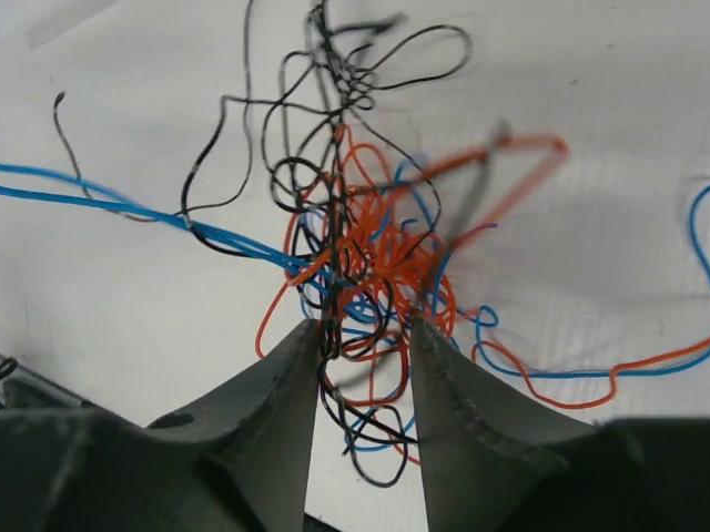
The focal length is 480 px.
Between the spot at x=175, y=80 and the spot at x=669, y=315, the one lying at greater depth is the spot at x=175, y=80.
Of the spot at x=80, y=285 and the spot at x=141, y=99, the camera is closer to the spot at x=141, y=99.
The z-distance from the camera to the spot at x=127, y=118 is 13in.
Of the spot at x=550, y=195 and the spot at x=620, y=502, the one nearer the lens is the spot at x=620, y=502.
